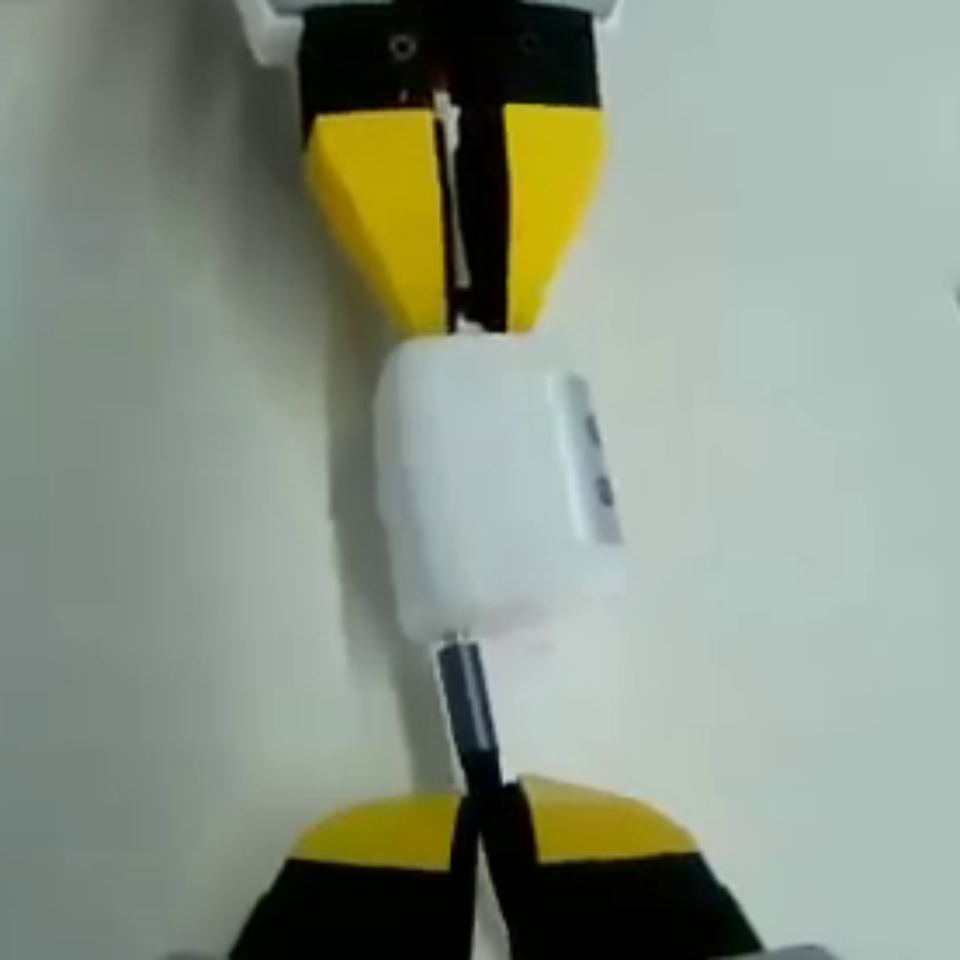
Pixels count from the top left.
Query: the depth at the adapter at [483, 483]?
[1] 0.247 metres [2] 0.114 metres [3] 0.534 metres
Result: 2
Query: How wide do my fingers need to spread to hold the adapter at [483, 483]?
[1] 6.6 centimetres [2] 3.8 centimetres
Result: 2
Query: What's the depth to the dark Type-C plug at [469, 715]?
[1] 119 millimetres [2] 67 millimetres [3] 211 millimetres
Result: 1
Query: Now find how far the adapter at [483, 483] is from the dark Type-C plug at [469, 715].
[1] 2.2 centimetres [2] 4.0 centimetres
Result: 2
